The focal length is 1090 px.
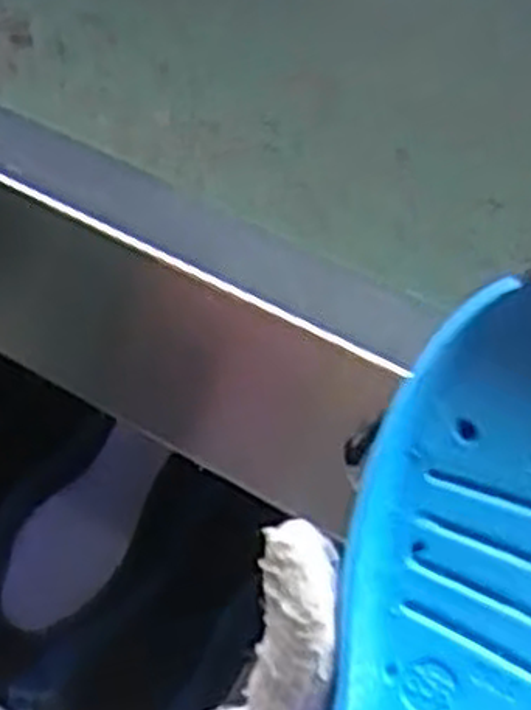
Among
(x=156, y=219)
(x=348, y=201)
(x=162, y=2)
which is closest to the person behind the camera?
(x=156, y=219)

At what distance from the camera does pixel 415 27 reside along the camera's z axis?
54.7 centimetres

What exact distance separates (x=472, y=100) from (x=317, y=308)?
177mm

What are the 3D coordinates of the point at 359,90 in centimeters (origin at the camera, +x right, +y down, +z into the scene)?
(4.2, -12.1, 50.0)

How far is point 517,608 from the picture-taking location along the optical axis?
0.884ft

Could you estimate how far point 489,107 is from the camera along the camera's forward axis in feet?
1.629

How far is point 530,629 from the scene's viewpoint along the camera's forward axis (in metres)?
0.269

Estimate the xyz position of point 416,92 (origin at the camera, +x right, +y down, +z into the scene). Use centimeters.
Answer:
(6.8, -12.0, 50.1)

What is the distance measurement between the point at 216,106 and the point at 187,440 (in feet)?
1.302

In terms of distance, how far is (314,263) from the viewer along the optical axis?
0.397 m

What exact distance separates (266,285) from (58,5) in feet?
0.776

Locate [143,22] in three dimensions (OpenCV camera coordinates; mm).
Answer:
(-60, -163, 523)

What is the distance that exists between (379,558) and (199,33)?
32.5cm

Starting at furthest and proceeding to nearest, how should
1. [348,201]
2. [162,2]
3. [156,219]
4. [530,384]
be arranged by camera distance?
[162,2] > [348,201] > [156,219] > [530,384]

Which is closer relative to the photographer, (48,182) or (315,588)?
(315,588)

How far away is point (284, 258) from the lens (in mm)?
394

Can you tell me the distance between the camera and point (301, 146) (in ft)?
1.514

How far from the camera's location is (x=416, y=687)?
27.7 cm

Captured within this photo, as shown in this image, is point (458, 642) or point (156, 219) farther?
point (156, 219)

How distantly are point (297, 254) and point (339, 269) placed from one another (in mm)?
16

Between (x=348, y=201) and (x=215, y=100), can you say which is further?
(x=215, y=100)

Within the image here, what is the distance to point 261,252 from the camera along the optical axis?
1.283ft

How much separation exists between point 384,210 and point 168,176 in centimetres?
8.5
